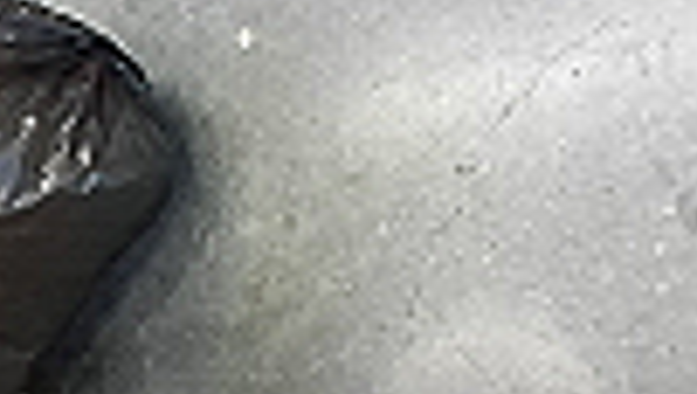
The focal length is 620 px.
Input: Who is nearer to the camera, the surface at (341, 383) or the surface at (155, 86)?
(A) the surface at (341, 383)
(B) the surface at (155, 86)
Output: A
Input: What's the z-distance of the surface at (182, 183) from the camera?
(A) 535 mm
(B) 1042 mm
Output: A
Input: distance the surface at (341, 383) and the surface at (134, 51)
(A) 592 mm
(B) 382 mm
Output: B
Input: From the camera, how far is the surface at (645, 197)?
(A) 769 mm
(B) 361 mm
Output: B
Input: For this image, determine the depth of the surface at (534, 197).
(A) 390 mm
(B) 671 mm
(C) 1152 mm
Output: A
Input: how far away is the surface at (134, 51) from the camera in this shot
(A) 602 mm
(B) 1061 mm
(C) 342 mm
(D) 194 mm
Output: A
Input: What depth does the camera see the surface at (596, 107) at?
(A) 659 mm
(B) 384 mm
Output: B
